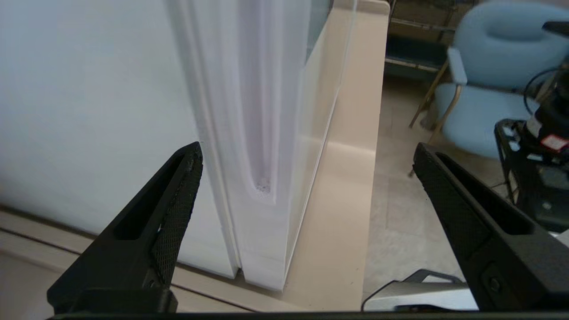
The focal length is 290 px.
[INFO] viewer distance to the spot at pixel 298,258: 33 cm
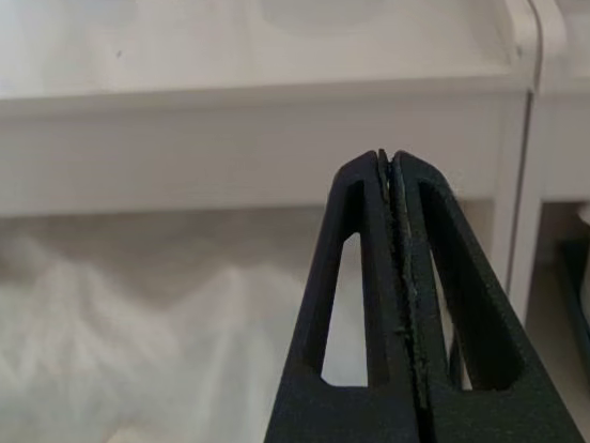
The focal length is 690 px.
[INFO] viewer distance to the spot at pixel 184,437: 76 cm
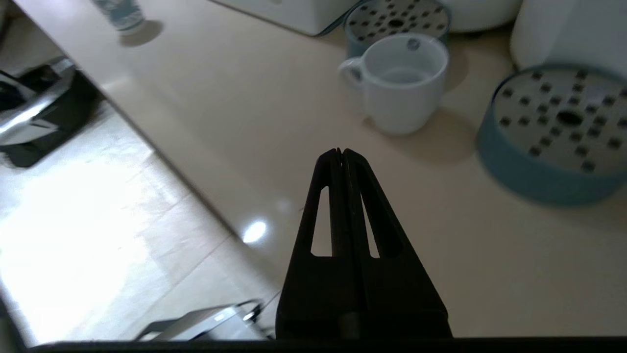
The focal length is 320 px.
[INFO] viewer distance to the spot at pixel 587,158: 23 cm
